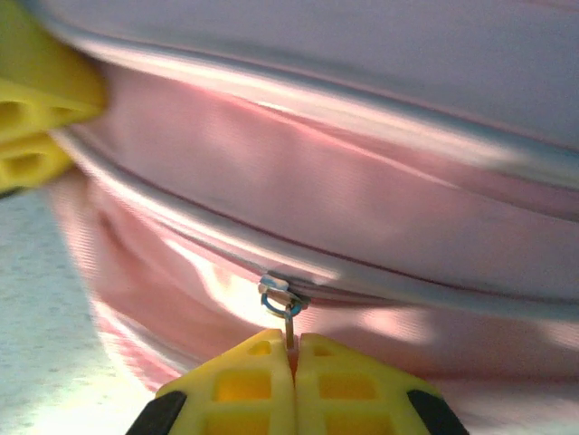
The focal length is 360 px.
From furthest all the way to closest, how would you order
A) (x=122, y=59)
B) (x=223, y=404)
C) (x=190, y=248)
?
(x=190, y=248), (x=122, y=59), (x=223, y=404)

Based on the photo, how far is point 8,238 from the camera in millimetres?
232

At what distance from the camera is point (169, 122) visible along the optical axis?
10.1 centimetres

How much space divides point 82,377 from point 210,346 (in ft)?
0.438

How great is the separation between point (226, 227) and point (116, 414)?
16.5 centimetres

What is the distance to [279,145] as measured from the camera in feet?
0.315

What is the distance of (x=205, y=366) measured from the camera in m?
0.072

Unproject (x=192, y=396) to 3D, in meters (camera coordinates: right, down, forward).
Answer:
(-0.017, 0.031, 0.062)

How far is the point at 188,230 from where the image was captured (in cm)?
10.6

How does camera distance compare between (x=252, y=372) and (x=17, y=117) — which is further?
(x=17, y=117)

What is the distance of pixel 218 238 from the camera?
0.335 ft

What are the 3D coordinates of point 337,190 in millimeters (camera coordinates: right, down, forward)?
(12, -8, 94)

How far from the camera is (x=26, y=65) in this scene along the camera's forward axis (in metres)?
0.086

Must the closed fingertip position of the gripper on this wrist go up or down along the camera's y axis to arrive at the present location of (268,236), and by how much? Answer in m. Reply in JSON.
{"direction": "up", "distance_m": 0.030}

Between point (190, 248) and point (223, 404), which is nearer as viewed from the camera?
point (223, 404)

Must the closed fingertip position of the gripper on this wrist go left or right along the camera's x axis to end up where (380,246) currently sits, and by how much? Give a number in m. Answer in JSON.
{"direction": "right", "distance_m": 0.022}

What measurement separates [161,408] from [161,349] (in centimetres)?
7.6

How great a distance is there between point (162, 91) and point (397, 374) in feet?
0.306

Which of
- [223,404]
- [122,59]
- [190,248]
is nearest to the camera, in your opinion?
[223,404]

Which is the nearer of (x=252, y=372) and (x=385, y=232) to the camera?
(x=252, y=372)

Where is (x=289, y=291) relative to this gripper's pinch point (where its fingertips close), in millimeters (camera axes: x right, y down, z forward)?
(-2, -14, 9)

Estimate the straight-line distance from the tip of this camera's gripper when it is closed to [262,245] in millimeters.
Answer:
30

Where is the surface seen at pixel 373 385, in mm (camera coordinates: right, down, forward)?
(16, 31, 68)

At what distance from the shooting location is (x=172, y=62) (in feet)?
0.292

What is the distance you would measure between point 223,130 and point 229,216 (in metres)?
0.024

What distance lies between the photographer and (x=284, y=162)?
9.6 centimetres
